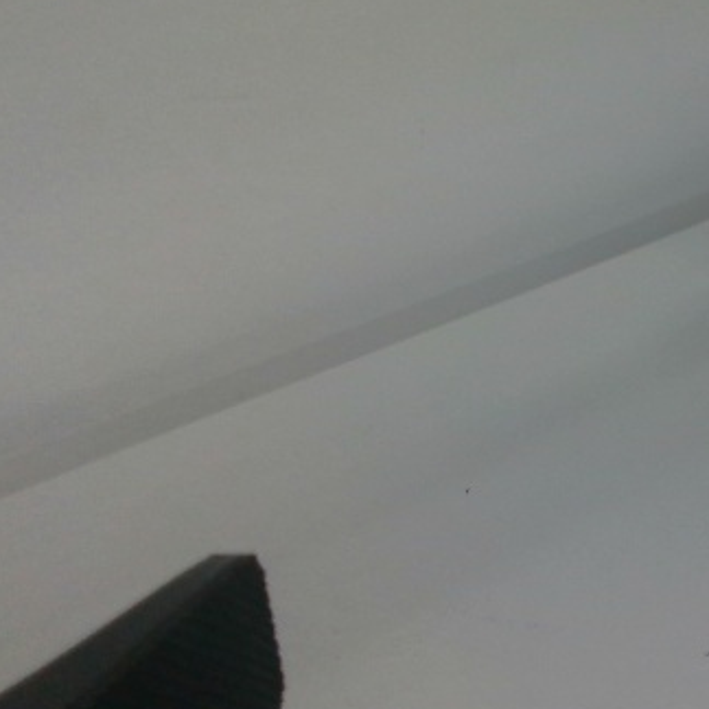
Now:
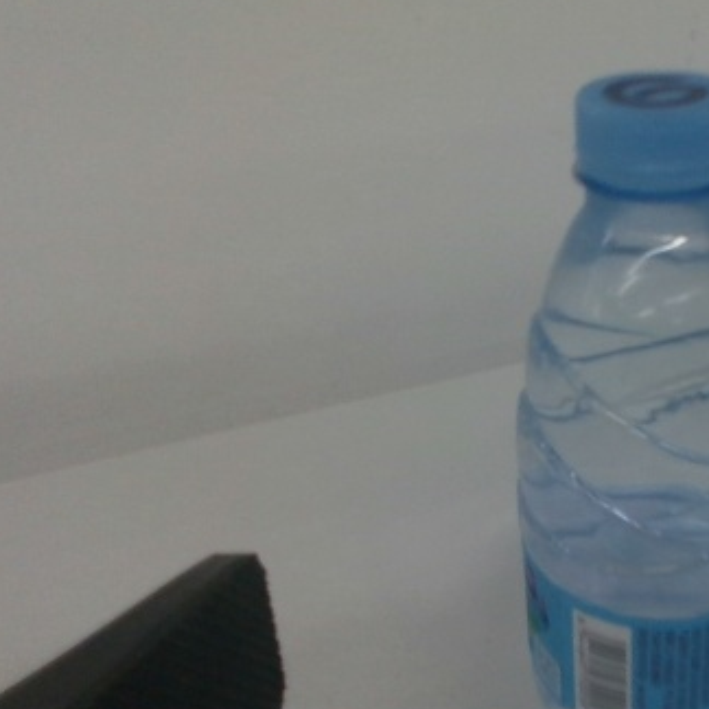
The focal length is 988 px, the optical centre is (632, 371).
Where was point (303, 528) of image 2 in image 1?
[208, 500]
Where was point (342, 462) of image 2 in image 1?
[223, 451]
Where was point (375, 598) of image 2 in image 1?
[265, 540]
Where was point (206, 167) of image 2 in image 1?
[93, 265]
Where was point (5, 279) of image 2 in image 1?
out of view
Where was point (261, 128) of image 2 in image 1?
[129, 235]
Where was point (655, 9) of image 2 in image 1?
[396, 118]
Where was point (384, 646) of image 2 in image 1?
[277, 568]
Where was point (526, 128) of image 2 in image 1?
[314, 204]
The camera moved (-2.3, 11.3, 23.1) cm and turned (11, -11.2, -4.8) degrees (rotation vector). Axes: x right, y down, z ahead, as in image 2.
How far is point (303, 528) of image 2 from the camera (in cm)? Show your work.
Same point in image 1: (208, 500)
Lens distortion: small
Without the rotation = (208, 500) rotated by (-11, 11.2, 4.8) degrees = (393, 658)
Shift in y = 658 - 528 = 130 px
Pixels from centre = 658 - 371 = 287 px
Depth = (focal length · move down - pixels from centre · move ahead) / shift = (988 · 11.3 - 287 · 23.1) / 130 = (11164.4 - 6629.7) / 130 = 4534.7 / 130 = 34.9 cm
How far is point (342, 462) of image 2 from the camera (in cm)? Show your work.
Same point in image 1: (223, 451)
Lens distortion: small
Without the rotation = (223, 451) rotated by (-11, 11.2, 4.8) degrees = (414, 611)
Shift in y = 611 - 462 = 149 px
Pixels from centre = 611 - 371 = 240 px
Depth = (focal length · move down - pixels from centre · move ahead) / shift = (988 · 11.3 - 240 · 23.1) / 149 = (11164.4 - 5544) / 149 = 5620.4 / 149 = 37.7 cm
